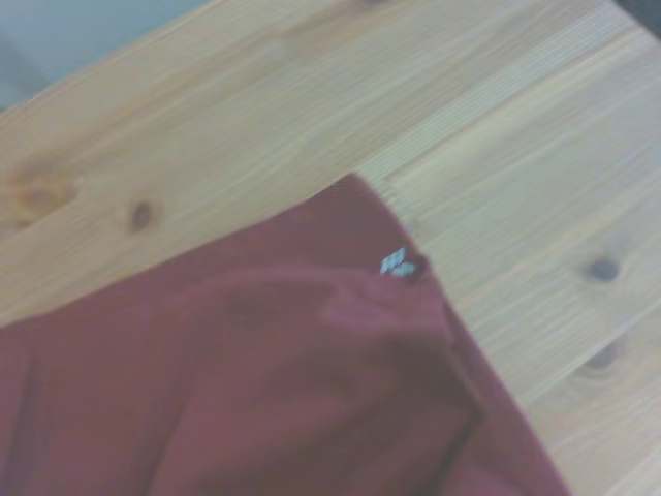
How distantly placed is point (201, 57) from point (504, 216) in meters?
0.213

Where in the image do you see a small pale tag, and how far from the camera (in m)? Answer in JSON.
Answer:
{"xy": [395, 264], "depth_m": 0.331}

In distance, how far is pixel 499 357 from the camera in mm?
305

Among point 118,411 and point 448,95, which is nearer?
point 118,411

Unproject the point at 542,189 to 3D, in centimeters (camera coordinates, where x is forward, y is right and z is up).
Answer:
(34.4, 11.5, 3.3)

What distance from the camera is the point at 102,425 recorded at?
12.02 inches

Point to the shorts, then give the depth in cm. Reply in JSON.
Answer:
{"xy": [259, 383], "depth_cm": 30.4}

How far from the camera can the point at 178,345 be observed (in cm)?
31.7

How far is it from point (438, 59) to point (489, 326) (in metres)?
0.172

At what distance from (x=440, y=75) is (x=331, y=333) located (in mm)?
177

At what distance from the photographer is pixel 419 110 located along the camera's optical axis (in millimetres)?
373

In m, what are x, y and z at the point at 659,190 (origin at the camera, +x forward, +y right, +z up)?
(0.339, 0.175, 0.032)

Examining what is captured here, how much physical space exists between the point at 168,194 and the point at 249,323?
9.5cm

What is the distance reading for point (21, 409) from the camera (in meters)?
0.311

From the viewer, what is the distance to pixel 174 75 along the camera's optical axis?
0.399m

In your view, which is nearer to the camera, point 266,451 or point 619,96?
point 266,451

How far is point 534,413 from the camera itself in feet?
0.960

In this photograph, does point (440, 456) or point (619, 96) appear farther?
point (619, 96)

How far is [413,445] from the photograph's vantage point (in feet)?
0.944
